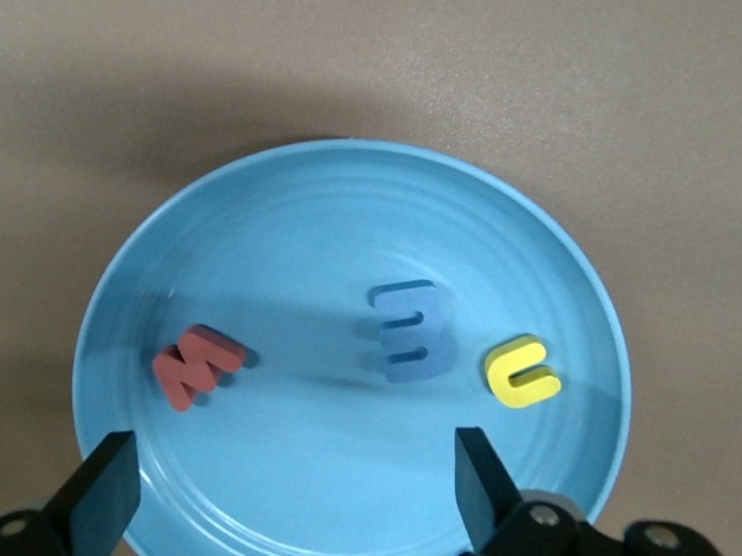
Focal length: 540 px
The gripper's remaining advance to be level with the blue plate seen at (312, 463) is 5.0 cm.
